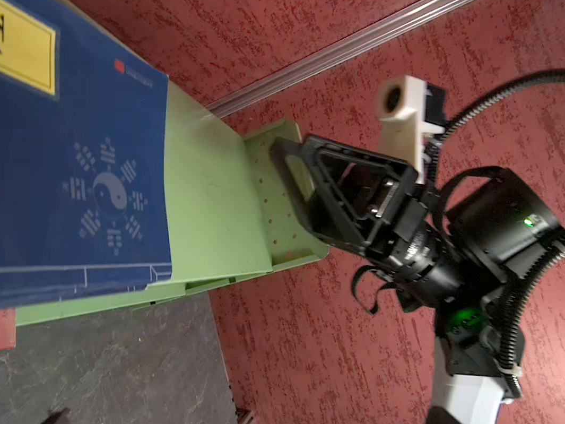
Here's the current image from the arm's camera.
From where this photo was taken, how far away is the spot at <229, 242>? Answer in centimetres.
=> 40.1 centimetres.
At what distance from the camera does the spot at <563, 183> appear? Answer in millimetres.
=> 750 millimetres.
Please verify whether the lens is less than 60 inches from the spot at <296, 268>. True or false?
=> True.
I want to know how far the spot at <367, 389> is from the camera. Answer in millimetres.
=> 832 millimetres.
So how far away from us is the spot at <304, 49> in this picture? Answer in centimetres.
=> 81.9 centimetres.
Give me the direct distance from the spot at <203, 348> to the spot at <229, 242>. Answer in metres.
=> 0.472 metres.
